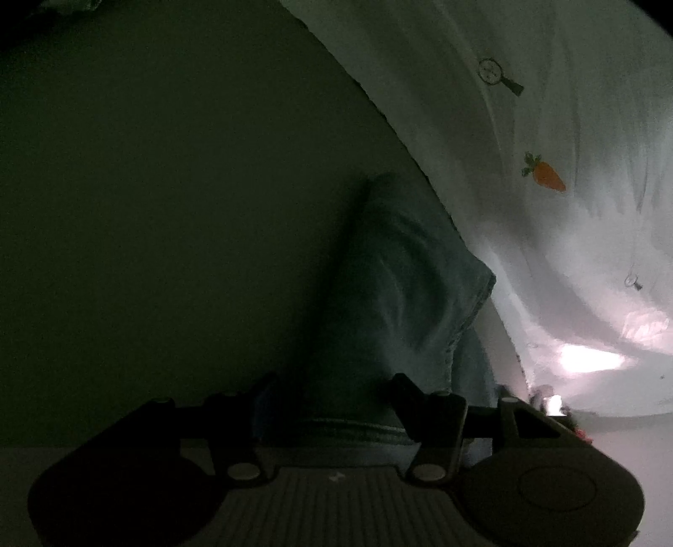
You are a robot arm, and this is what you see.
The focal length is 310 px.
- Compute the depth of the surface at (581,264) in camera coordinates. Use inches. Roughly is fine. Answer in a sentence.
- From the viewpoint of this photo, the surface at (581,264) is 15 inches away.
- what is distance of the surface at (231,271) to the camera
Use inches. Roughly is fine. Tell me briefly.
- The surface at (231,271) is at a depth of 6 inches.
- How far off is the surface at (374,254) from whoever took this picture? Use inches. Roughly is fine. Answer in a sentence.
- The surface at (374,254) has a depth from the camera of 7 inches.
- Looking at this photo, is the surface at (507,245) or the surface at (210,468) farther from where the picture was taken? Answer in a sentence.
- Between the surface at (507,245) and the surface at (210,468), the greater distance from the camera belongs to the surface at (507,245).
- Measure how far the surface at (552,168) and the surface at (581,264) are from each other. Use inches. Roughly is fine. Answer in a sentence.
- The distance of the surface at (552,168) from the surface at (581,264) is about 7 inches.
- What's the length of the vector from the surface at (231,271) to the surface at (210,468)? Use inches. Roughly is fine. Answer in a sentence.
- In the real scene, the surface at (231,271) and the surface at (210,468) are separated by 5 inches, point to point.
